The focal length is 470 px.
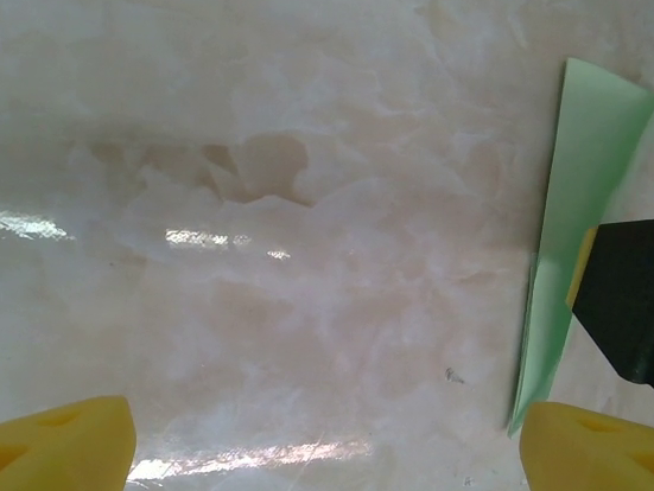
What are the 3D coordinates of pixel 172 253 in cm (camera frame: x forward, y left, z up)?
(16.4, 5.4, -0.3)

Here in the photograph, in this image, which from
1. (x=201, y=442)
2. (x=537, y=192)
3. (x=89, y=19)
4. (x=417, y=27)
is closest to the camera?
(x=89, y=19)

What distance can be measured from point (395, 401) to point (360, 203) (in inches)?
3.48

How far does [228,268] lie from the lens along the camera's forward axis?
6.79 inches

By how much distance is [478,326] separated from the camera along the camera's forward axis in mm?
221

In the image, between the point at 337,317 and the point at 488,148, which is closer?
the point at 337,317

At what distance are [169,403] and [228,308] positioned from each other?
0.04 meters

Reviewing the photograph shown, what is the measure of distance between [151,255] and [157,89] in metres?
0.06

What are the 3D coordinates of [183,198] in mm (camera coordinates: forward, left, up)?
(165, 51, 17)

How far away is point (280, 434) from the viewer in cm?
18.4

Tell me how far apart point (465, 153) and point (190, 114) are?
4.78 inches

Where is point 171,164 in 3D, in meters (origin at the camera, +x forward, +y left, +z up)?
(0.163, 0.054, 0.028)

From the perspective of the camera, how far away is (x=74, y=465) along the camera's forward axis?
2.87 inches

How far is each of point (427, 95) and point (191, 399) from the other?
157mm

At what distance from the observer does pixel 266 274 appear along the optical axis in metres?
0.18

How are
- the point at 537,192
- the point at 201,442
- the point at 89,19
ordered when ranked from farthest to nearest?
the point at 537,192
the point at 201,442
the point at 89,19

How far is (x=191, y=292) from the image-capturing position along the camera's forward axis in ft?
0.55

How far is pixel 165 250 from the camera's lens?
163mm

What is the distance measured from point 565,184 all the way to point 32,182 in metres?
0.23

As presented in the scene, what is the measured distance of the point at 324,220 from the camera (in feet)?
0.61

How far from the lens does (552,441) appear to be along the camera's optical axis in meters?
0.08

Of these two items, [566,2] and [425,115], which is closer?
[425,115]

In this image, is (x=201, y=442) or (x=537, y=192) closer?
(x=201, y=442)
